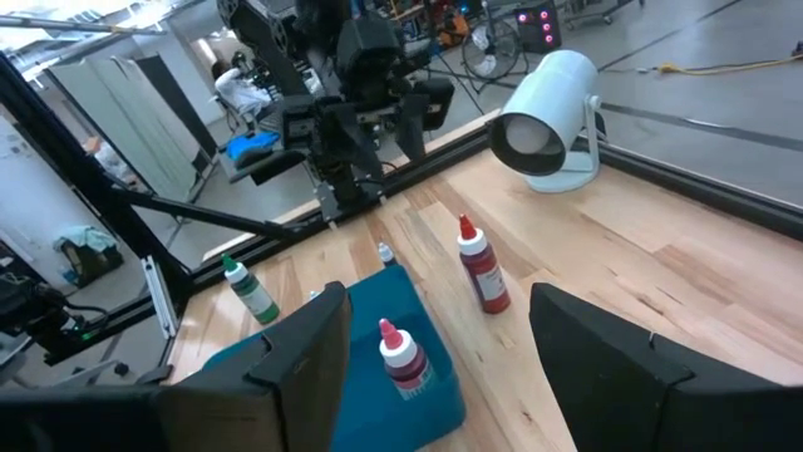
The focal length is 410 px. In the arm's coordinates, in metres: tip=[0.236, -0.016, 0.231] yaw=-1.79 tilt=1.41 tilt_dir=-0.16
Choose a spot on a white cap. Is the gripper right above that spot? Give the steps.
White cap: at (399, 357)
Where the gripper would land: below the image
Gap right in the image ≈ -0.072 m
Gap up in the image ≈ 0.138 m
Image right, in the arm's axes = (cos(yaw), sin(yaw)) = (cos(-1.79), sin(-1.79)) = (-0.217, -0.976)
Image up, in the arm's axes = (-sin(yaw), cos(yaw)) = (0.976, -0.217)
Move = gap right × image right + gap up × image up = -0.072 × (-0.217, -0.976) + 0.138 × (0.976, -0.217) = (0.150, 0.040) m
Target = tip + move = (0.236, -0.016) + (0.150, 0.040) = (0.386, 0.024) m
Distance to move = √(0.150² + 0.040²) = 0.155 m
Lined up (within 0.02 m)? 0.155 ≥ 0.02, so no
